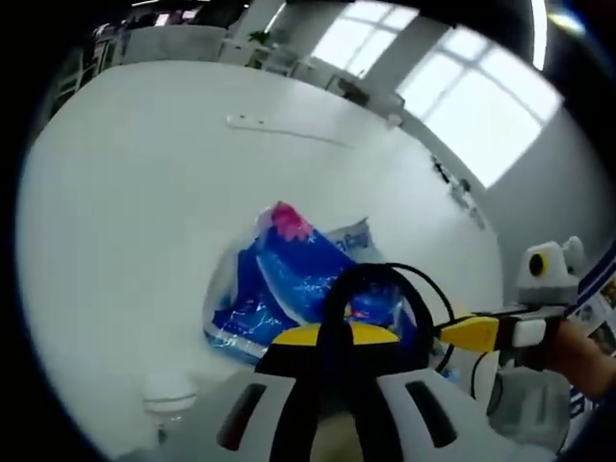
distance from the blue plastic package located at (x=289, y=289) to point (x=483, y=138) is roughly 2568 millimetres
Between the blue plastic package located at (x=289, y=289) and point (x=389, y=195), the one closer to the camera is the blue plastic package located at (x=289, y=289).
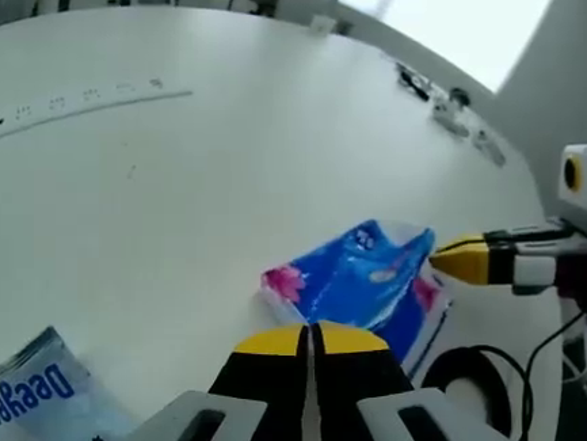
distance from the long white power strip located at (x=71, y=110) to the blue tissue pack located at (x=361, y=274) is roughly 300 millimetres
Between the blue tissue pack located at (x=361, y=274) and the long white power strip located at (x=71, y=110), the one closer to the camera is the blue tissue pack.
